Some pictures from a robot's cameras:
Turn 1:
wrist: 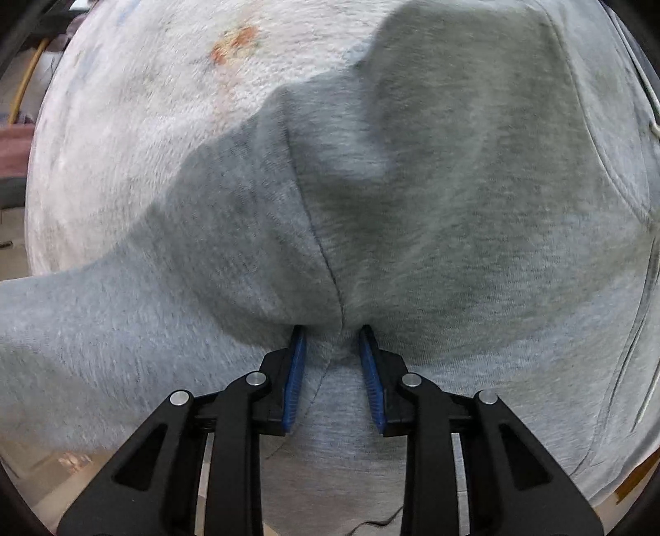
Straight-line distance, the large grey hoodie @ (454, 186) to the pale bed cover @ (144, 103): 19 cm.
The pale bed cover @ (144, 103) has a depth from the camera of 11 cm.
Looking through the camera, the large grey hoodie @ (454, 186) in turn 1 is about 9 cm away.
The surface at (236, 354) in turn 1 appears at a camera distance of 11 cm.
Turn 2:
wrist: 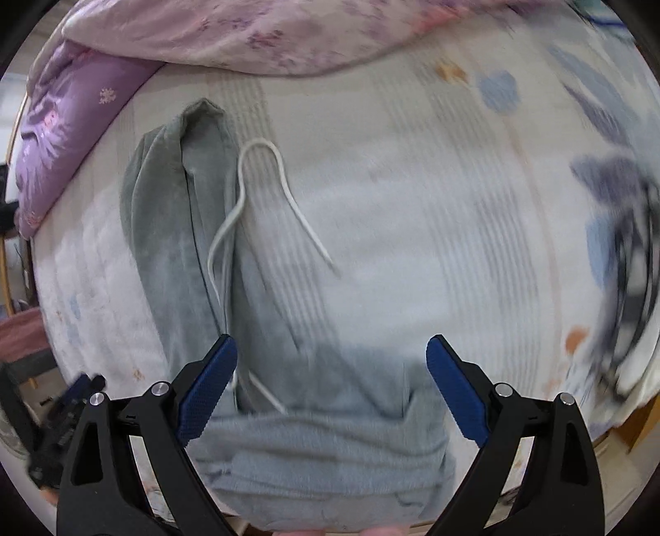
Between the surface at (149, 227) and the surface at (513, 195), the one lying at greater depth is the surface at (149, 227).
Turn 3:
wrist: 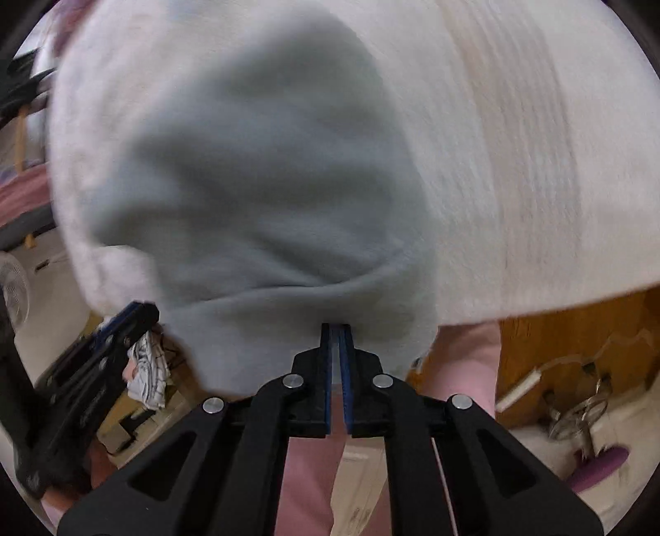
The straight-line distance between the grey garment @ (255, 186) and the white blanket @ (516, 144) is 15 cm.
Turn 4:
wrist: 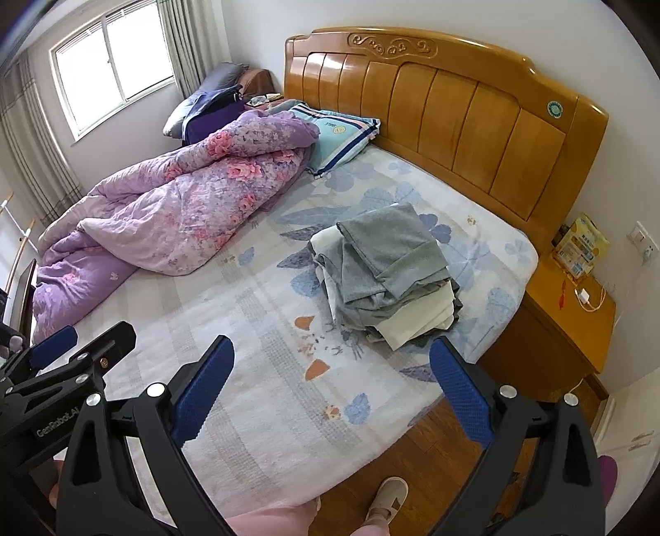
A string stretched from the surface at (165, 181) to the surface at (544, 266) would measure 142 cm.
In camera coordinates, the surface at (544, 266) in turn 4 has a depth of 63 cm.
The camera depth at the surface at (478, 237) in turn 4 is 70 cm.
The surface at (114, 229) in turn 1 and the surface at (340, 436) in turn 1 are 18 cm apart.
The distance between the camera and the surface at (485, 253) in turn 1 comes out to 9 cm.
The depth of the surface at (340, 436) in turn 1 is 10 cm.
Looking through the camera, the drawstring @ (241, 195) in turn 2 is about 25 cm away.
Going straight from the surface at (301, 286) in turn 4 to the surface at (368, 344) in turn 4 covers 23 cm.
